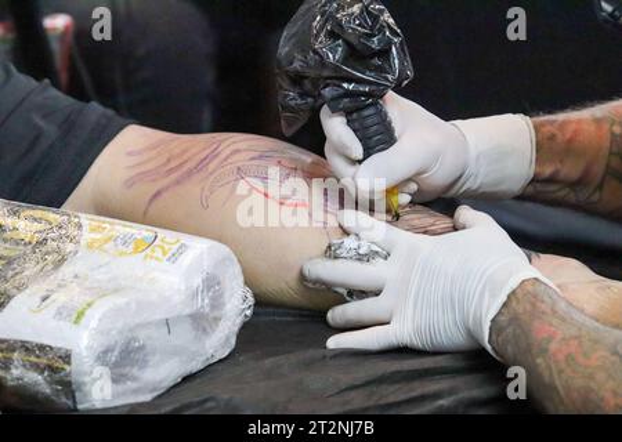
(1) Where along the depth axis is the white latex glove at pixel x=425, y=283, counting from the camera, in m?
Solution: Seen from the camera, the white latex glove at pixel x=425, y=283 lies at a depth of 1.038 metres.
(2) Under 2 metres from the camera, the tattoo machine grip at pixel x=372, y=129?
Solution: Yep.
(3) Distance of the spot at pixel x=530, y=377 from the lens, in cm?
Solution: Relative to the camera, the spot at pixel x=530, y=377 sits at a depth of 94.0 centimetres.
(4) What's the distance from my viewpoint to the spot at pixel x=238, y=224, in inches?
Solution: The depth of the spot at pixel x=238, y=224 is 44.5 inches.
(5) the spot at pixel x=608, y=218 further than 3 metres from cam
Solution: Nope.
